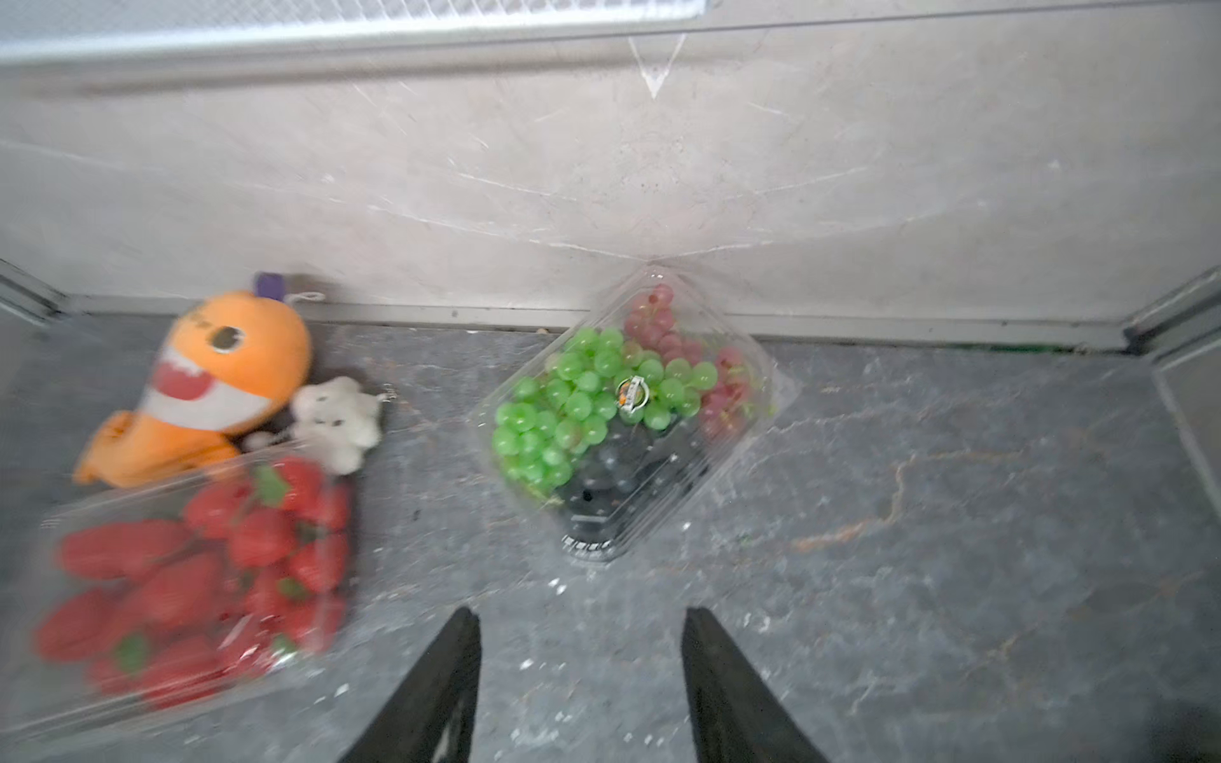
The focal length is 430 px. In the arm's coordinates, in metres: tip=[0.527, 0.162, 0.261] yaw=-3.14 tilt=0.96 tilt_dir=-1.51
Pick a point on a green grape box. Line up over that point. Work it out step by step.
Green grape box: pixel (627, 409)
Going straight down, the gripper lands at: (619, 630)
Error right in the picture ≈ 0.010 m
Error up in the picture ≈ 0.122 m
Picture right, in the arm's axes = (cos(yaw), sin(yaw)) = (cos(-3.14), sin(-3.14)) = (-1.000, -0.002)
Picture up, in the arm's axes = (-sin(yaw), cos(yaw)) = (0.002, -1.000)
Move = error right × picture right + error up × picture up = 0.010 × (-1.000, -0.002) + 0.122 × (0.002, -1.000) = (-0.010, -0.122) m
Target = tip + move = (0.527, 0.162) + (-0.010, -0.122) = (0.517, 0.040) m
Length of the move = √((-0.010)² + (-0.122)²) = 0.122 m
Lined up before moving (within 0.02 m)? 0.122 ≥ 0.02, so no
